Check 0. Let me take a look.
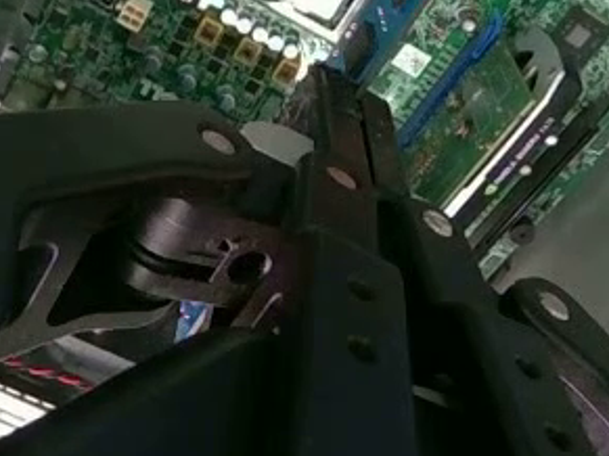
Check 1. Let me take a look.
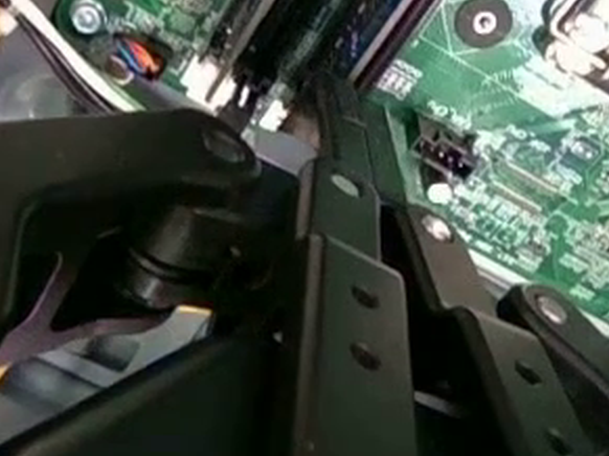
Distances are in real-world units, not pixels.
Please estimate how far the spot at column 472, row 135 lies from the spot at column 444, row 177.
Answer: 0.5 inches
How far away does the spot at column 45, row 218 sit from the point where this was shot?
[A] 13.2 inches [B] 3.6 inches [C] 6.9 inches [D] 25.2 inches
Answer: [B] 3.6 inches
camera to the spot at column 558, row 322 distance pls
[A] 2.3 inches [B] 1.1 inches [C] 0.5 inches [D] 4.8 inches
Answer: [D] 4.8 inches
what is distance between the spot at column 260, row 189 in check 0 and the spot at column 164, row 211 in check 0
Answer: 0.8 inches
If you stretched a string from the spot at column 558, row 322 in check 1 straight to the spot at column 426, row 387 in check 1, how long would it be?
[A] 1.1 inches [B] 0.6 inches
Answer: [A] 1.1 inches
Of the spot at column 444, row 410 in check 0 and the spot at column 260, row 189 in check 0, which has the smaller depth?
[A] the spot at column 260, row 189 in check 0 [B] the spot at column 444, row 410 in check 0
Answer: [B] the spot at column 444, row 410 in check 0
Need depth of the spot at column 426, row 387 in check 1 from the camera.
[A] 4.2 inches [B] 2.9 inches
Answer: [A] 4.2 inches
